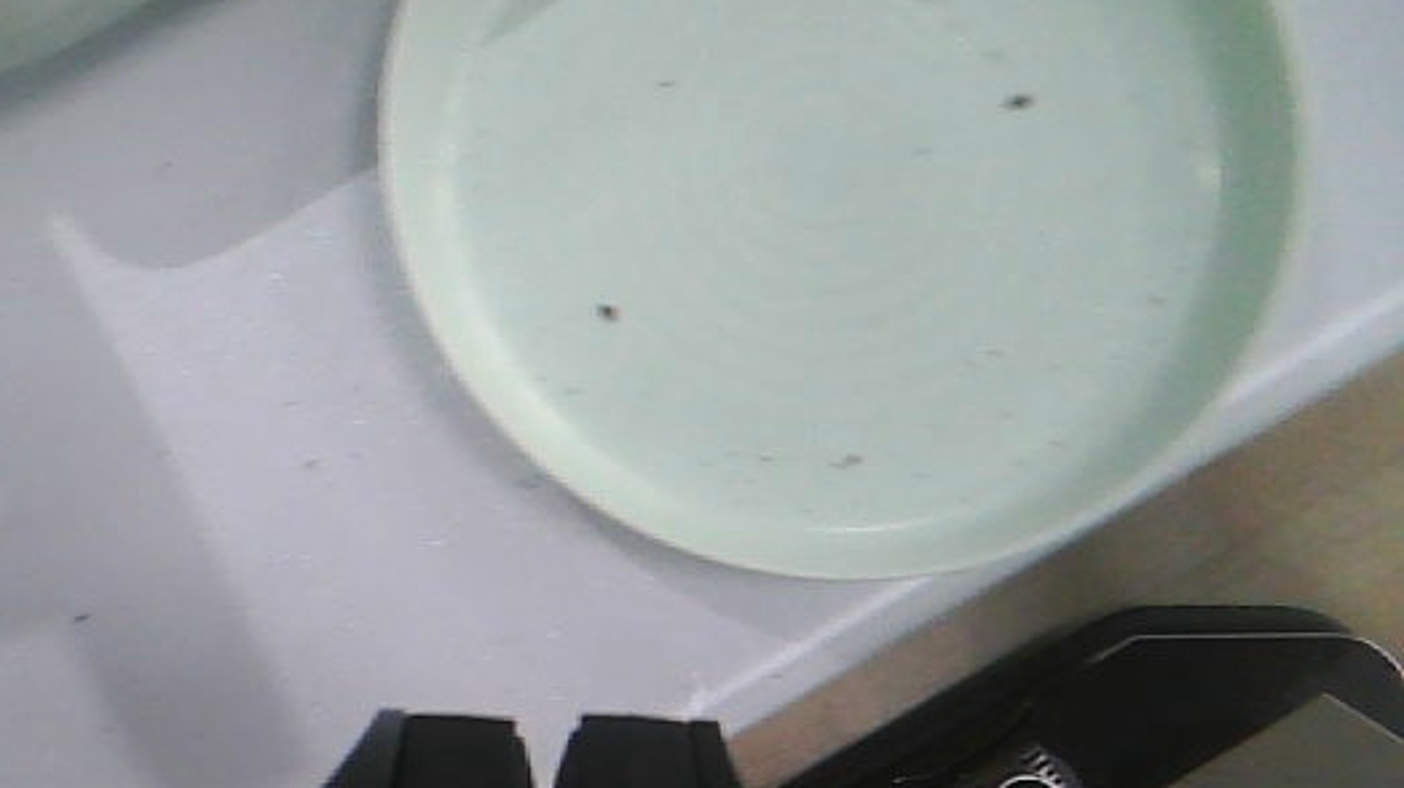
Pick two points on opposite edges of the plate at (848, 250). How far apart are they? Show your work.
True size: about 17.8 cm
Edge pixels: (400, 254), (1284, 254)
Size in pixels = 1284 - 400 = 884 px
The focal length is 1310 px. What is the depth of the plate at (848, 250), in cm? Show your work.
Depth = focal length * true size / size in pixels = 1310 * 17.8 / 884 = 26.4 cm
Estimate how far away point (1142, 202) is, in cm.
27.9
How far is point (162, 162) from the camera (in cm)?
31.0
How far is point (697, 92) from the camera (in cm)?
29.2
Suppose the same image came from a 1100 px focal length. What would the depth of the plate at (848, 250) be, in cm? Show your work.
Depth = focal length * true size / size in pixels = 1100 * 17.8 / 884 = 22.1 cm
